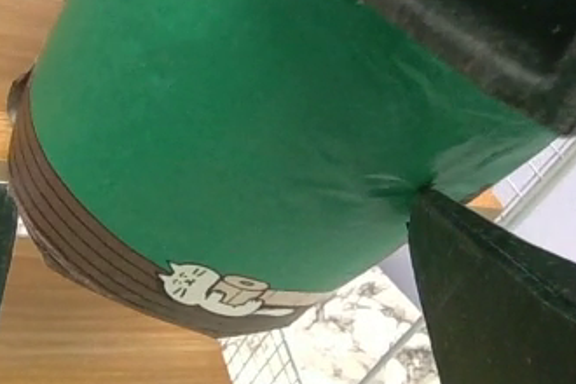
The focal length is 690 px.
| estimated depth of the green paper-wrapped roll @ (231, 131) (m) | 0.127 |
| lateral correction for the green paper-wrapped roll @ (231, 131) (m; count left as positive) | -0.006 |
